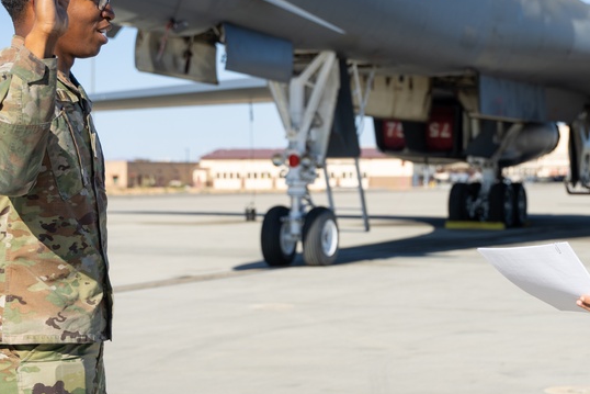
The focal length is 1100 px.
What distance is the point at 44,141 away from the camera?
7.32ft

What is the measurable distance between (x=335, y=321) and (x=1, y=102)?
6.27 m

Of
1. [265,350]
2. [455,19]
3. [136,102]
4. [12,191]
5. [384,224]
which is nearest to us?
[12,191]

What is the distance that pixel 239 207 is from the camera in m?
33.1

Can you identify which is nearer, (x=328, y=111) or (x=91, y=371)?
(x=91, y=371)

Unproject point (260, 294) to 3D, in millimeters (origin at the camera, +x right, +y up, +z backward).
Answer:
(-307, -876, -9978)

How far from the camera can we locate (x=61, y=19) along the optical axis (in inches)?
91.6

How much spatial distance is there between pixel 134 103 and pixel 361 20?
1581 centimetres

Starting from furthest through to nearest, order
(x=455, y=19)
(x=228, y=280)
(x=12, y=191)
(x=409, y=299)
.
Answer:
(x=455, y=19) → (x=228, y=280) → (x=409, y=299) → (x=12, y=191)

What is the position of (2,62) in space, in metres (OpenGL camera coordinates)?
(-0.63, 0.29, -2.43)

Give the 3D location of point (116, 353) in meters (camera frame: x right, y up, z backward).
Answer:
(-1.12, -0.99, -7.09)

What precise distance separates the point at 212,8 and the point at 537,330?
475 cm

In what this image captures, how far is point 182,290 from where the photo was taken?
10533mm

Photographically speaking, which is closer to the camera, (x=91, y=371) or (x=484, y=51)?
(x=91, y=371)

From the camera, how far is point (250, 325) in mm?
8138

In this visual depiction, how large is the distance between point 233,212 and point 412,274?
59.9 feet

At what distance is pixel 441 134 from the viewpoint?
726 inches

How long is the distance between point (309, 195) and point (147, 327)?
4367 mm

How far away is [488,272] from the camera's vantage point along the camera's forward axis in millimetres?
11766

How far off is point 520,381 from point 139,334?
117 inches

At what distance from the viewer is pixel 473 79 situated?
643 inches

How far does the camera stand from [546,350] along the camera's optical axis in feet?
22.7

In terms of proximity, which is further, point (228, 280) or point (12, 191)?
point (228, 280)
